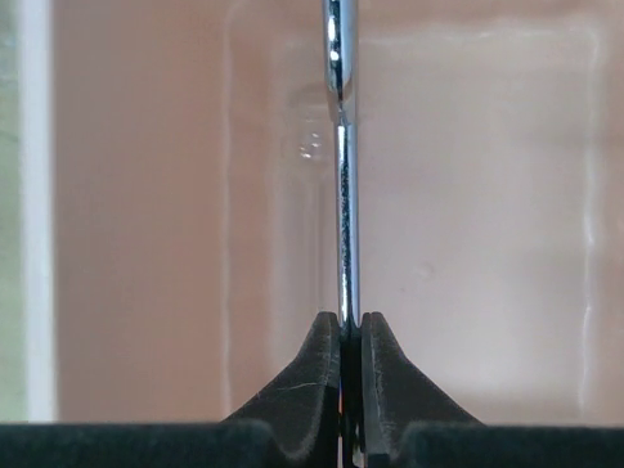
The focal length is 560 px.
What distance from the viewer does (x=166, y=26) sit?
214mm

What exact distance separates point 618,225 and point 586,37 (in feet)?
0.288

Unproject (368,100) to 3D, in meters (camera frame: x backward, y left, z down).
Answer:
(-0.286, -0.029, -0.067)

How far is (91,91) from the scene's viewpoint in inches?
7.13

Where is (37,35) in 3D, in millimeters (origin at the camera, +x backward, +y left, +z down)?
(-168, 78, -56)

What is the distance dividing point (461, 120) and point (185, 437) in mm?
261

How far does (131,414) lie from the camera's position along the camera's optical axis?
7.85 inches

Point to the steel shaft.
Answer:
(339, 63)

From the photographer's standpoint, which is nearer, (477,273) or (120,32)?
(120,32)

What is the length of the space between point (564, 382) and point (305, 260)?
0.469ft

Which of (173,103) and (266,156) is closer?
(173,103)

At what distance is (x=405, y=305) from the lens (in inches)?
11.07

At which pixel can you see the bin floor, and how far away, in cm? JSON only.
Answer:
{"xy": [471, 230], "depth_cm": 27.1}

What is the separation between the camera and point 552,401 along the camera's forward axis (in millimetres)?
259

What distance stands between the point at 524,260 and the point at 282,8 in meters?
0.169

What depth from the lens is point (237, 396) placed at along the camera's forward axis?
0.271 meters

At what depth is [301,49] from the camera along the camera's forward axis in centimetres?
29.8

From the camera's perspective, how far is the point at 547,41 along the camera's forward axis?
259 millimetres
